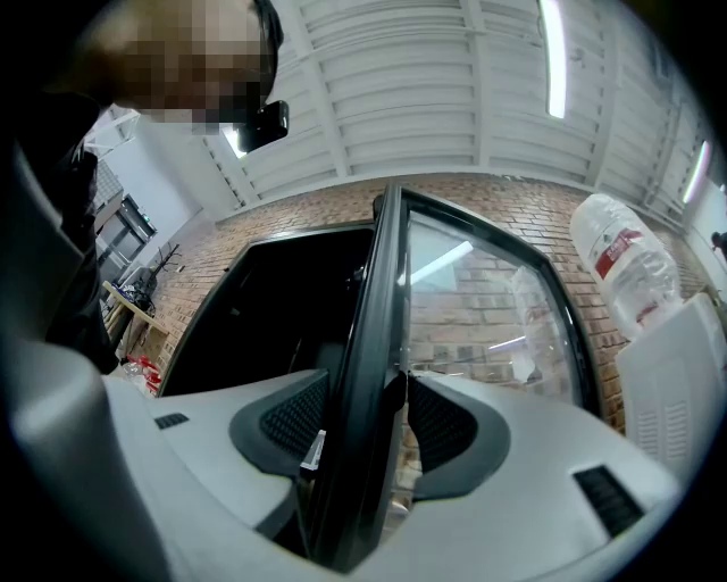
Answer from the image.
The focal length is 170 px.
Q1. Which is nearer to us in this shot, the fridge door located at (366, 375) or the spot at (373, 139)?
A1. The fridge door located at (366, 375).

